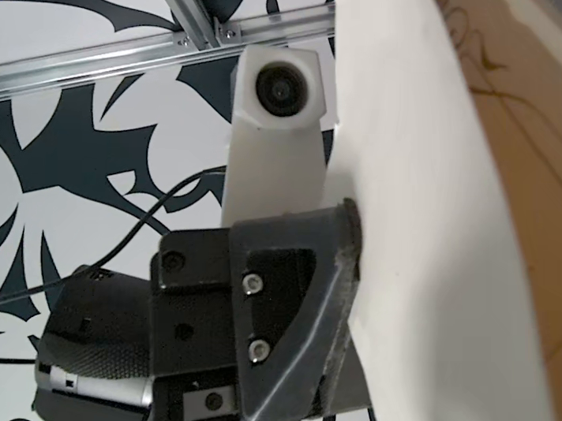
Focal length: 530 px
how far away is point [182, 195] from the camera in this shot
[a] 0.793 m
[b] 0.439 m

[a]

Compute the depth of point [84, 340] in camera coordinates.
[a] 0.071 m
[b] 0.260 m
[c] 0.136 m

[b]

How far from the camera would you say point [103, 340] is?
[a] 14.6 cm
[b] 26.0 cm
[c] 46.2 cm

[b]

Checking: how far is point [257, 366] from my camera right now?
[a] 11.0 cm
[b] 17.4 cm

[b]

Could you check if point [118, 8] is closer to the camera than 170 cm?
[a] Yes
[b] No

[a]

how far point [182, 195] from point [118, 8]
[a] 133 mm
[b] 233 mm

[b]

